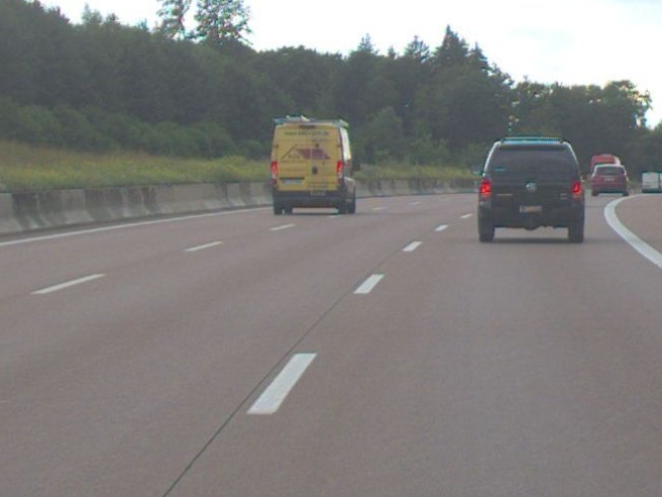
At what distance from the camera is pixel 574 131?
6034 centimetres

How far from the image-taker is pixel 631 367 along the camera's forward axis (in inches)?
960

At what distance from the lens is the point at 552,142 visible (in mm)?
61095

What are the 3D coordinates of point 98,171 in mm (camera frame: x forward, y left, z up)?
(79324, 5339, 1764)

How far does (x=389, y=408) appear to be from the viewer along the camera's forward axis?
20.3 m

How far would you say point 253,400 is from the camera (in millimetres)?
20693

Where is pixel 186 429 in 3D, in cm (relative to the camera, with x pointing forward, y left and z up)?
(1873, 78, -97)

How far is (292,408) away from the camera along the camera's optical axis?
20.4m

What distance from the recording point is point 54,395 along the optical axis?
848 inches

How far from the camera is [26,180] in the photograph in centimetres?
6797

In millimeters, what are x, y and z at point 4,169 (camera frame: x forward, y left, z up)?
(69905, 6592, 1588)

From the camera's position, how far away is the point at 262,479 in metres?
15.9
